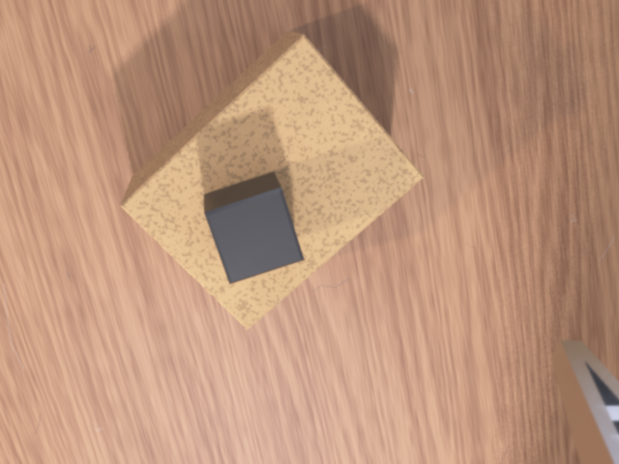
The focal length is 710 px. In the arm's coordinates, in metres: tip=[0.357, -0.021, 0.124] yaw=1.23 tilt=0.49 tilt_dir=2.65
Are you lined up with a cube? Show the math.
Cube: pixel (251, 227)
Where the gripper would land: (232, 204)
Gap right in the picture ~ 0.006 m
Gap up in the picture ~ -0.007 m
Picture right, in the arm's axes = (cos(yaw), sin(yaw)) = (cos(1.23), sin(1.23)) = (0.334, 0.942)
Picture up, in the arm's axes = (-sin(yaw), cos(yaw)) = (-0.942, 0.334)
Move = gap right * picture right + gap up * picture up = 0.006 * (0.334, 0.942) + (-0.007) * (-0.942, 0.334) = (0.009, 0.003) m
Goal = tip + move = (0.357, -0.021) + (0.009, 0.003) = (0.366, -0.018) m
Length of the move = sqrt(0.009**2 + 0.003**2) = 0.009 m
Lined up (within 0.02 m)? 0.009 < 0.02, so yes
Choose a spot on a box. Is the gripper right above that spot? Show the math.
Box: pixel (289, 140)
Where the gripper would land: (232, 204)
Gap right in the picture ~ 0.020 m
Gap up in the picture ~ 0.016 m
Picture right, in the arm's axes = (cos(yaw), sin(yaw)) = (cos(1.23), sin(1.23)) = (0.334, 0.942)
Picture up, in the arm's axes = (-sin(yaw), cos(yaw)) = (-0.942, 0.334)
Move = gap right * picture right + gap up * picture up = 0.020 * (0.334, 0.942) + 0.016 * (-0.942, 0.334) = (-0.008, 0.024) m
Goal = tip + move = (0.357, -0.021) + (-0.008, 0.024) = (0.349, 0.003) m
Length of the move = sqrt((-0.008)**2 + 0.024**2) = 0.025 m
Lined up (within 0.02 m)? 0.025 >= 0.02, so no
